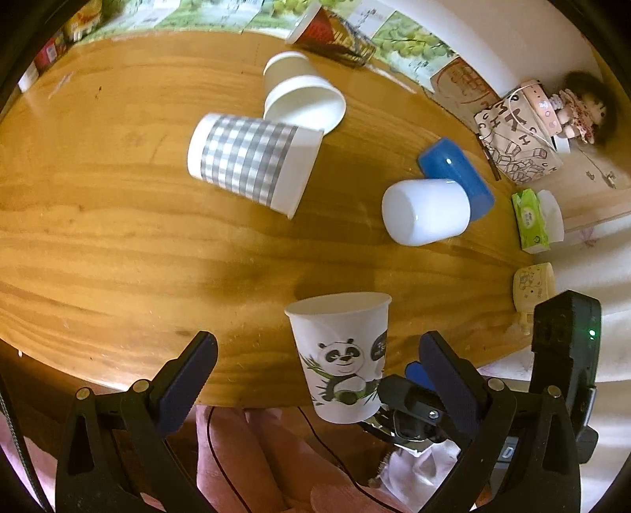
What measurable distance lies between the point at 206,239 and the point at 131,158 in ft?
0.360

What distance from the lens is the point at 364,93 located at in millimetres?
271

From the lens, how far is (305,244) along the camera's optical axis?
7.94 inches

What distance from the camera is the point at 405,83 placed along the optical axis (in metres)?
0.324

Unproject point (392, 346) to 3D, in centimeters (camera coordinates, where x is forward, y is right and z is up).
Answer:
(22.0, 7.5, -8.1)

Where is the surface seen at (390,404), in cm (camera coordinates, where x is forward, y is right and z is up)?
(12.0, 4.3, -8.2)

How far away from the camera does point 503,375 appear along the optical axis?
484 mm

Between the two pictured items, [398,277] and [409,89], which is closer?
[398,277]

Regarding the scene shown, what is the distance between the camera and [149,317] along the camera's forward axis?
14.6cm

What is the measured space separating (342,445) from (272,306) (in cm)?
107.4

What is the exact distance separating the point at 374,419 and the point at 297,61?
3.139ft

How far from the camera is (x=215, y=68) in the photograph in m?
0.193

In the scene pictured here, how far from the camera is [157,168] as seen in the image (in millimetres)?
161

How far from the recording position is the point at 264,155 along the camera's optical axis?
0.445ft

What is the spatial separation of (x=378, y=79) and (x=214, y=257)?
35.7 cm

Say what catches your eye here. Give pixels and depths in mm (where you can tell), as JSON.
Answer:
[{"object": "checked cup", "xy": [252, 161], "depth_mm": 137}, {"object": "green tissue pack", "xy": [530, 220]}, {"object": "white paper bowl", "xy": [303, 105], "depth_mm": 181}, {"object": "doll", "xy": [580, 110]}, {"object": "white tumbler", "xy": [426, 210], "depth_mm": 196}]

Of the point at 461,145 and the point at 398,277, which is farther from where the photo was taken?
the point at 461,145

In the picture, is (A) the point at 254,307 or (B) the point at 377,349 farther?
(A) the point at 254,307
